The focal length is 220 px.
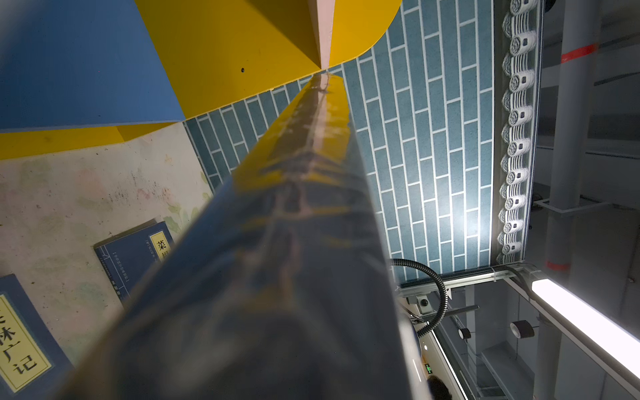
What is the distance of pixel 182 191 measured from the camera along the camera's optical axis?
56.4 cm

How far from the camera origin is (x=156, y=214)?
475mm

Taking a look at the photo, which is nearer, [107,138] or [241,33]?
[241,33]

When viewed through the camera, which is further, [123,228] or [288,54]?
[123,228]

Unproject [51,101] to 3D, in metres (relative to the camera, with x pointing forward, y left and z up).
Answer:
(0.212, 0.244, 0.104)

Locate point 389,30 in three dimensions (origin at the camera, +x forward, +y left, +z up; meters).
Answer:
(0.562, -0.194, 0.440)

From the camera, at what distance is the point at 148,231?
0.432m

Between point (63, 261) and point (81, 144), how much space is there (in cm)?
17.1

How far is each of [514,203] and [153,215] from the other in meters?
0.981

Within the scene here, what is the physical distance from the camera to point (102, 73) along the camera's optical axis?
0.267 m

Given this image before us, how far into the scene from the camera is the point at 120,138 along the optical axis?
41.9 centimetres

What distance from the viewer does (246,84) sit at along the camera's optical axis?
36.9 centimetres

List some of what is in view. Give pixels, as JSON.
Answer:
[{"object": "blurred book", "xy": [294, 242]}]

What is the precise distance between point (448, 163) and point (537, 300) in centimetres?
44.0

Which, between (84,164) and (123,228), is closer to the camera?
(84,164)

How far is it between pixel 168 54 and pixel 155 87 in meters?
0.061

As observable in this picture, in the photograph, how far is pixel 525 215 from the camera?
70.4cm

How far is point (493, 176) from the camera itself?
665 millimetres
